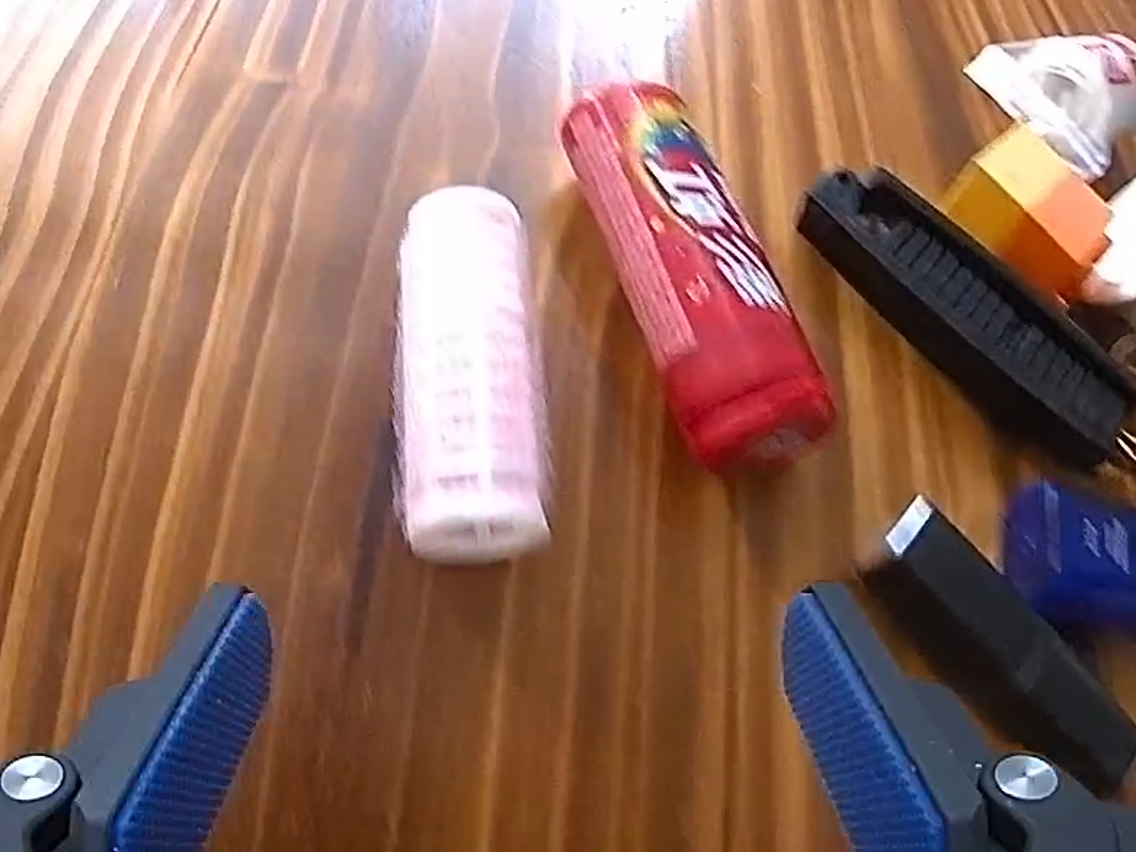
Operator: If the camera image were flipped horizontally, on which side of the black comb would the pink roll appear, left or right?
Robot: Right
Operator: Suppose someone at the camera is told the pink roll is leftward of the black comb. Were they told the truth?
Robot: Yes
